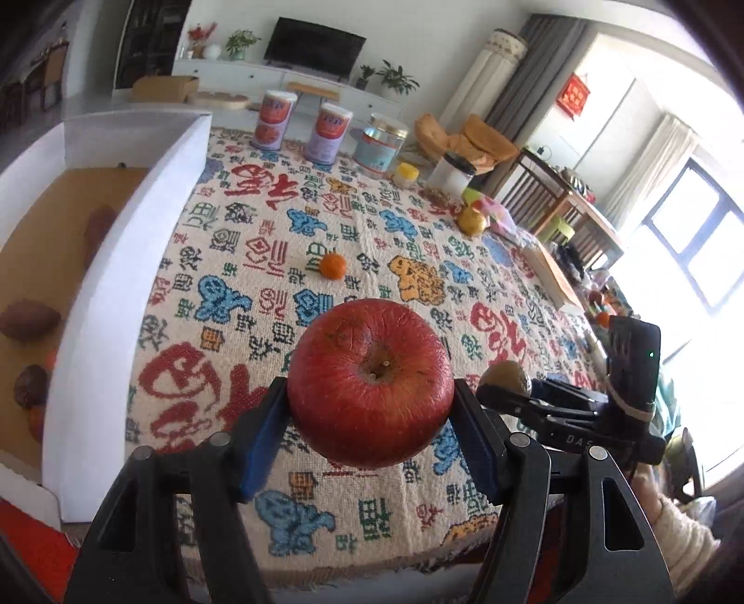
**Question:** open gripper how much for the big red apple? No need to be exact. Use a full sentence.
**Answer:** For the big red apple, the width is 60 mm.

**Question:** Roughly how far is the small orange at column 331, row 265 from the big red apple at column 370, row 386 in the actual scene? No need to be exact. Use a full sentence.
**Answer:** As the crow flies, the small orange at column 331, row 265 to the big red apple at column 370, row 386 is 246 mm.

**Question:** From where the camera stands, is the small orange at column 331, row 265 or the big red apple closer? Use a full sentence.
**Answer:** Between the small orange at column 331, row 265 and the big red apple, the one closer to the camera is the big red apple.

